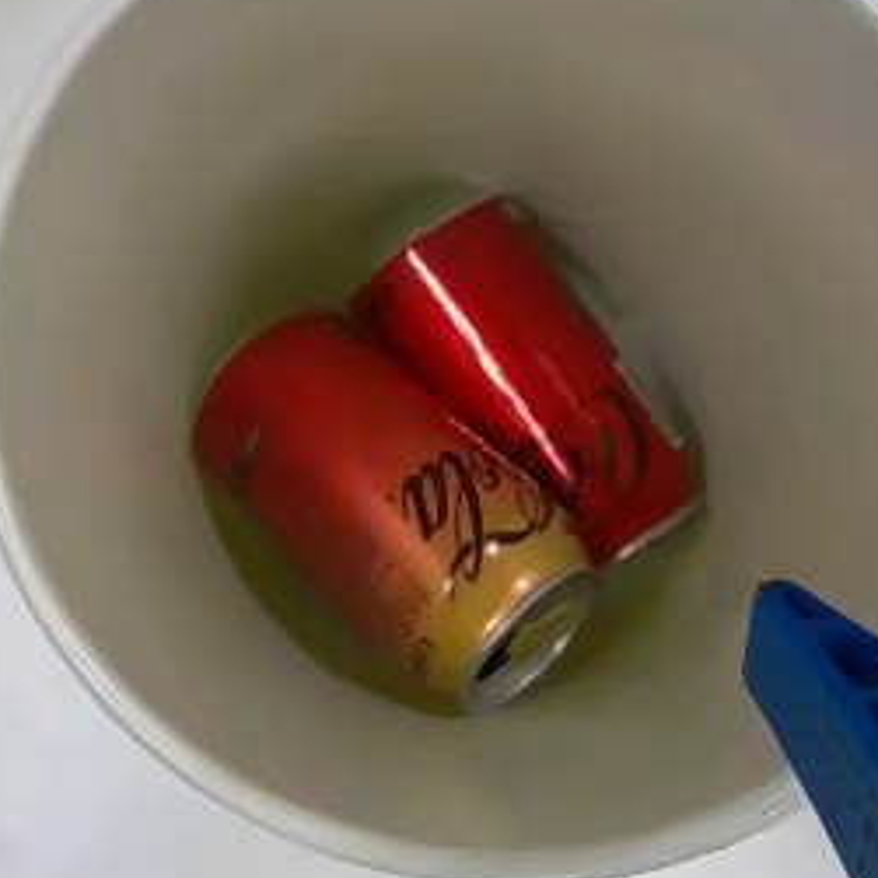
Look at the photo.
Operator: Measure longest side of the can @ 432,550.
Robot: 12.5 centimeters
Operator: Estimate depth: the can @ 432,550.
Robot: 35.4 centimeters
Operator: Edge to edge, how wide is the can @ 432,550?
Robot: 6.1 centimeters
